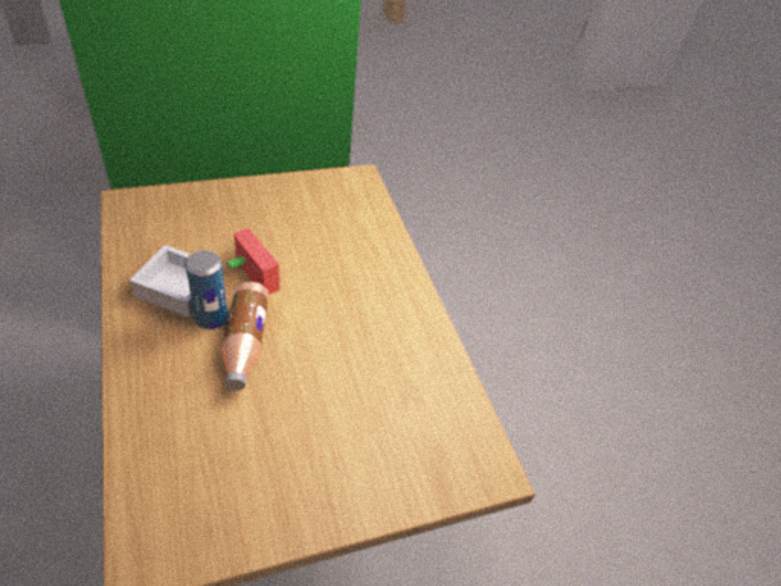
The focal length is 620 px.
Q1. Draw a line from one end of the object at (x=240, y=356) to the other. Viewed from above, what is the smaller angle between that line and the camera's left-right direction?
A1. 89°

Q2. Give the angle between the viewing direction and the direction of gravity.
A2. 44°

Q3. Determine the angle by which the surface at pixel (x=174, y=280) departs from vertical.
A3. 90°

